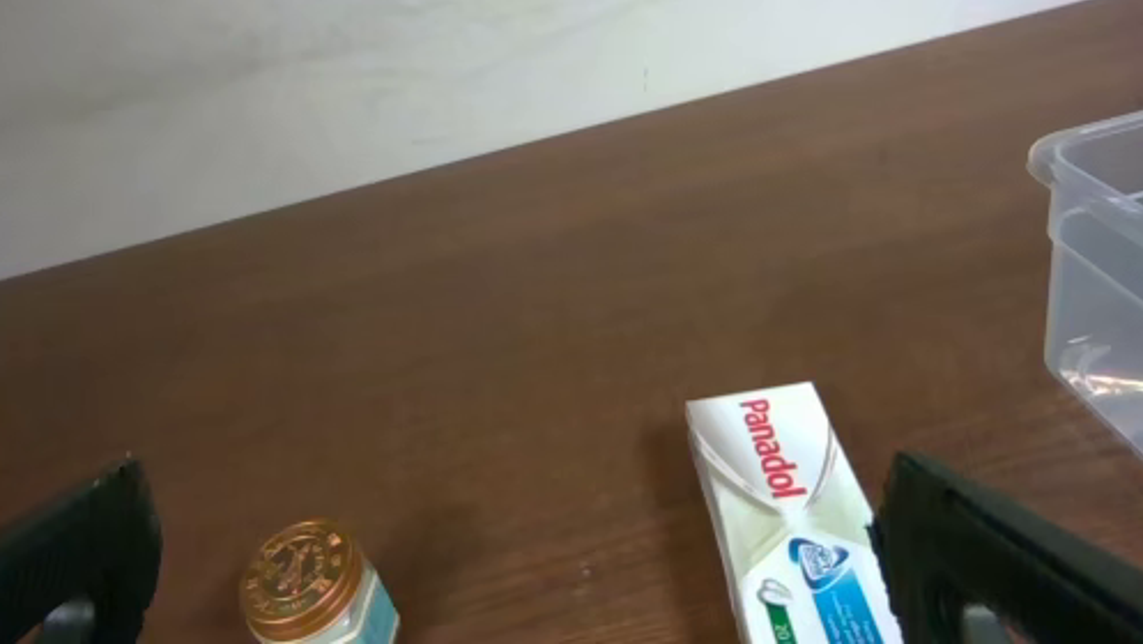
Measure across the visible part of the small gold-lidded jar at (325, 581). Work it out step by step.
True size ≈ 4.4 cm
Edge pixels: (242, 581), (378, 581)
Size in pixels = 378 - 242 = 136 px
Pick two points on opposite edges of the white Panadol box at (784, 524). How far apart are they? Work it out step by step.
True size ≈ 4.9 cm
Edge pixels: (719, 542), (866, 503)
Size in pixels = sqrt((866 - 719)^2 + (542 - 503)^2) = 152 px
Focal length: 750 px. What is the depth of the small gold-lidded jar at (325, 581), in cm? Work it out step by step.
Depth = focal length * true size / size in pixels = 750 * 4.4 / 136 = 24.3 cm
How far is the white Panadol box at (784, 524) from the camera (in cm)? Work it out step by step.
Depth = focal length * true size / size in pixels = 750 * 4.9 / 152 = 24.2 cm
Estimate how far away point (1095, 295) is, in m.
0.27
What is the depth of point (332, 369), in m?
0.42
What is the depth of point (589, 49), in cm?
60.7
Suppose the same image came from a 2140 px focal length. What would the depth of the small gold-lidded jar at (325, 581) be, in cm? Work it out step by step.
Depth = focal length * true size / size in pixels = 2140 * 4.4 / 136 = 69.2 cm
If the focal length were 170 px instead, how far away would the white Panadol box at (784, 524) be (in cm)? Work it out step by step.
Depth = focal length * true size / size in pixels = 170 * 4.9 / 152 = 5.5 cm
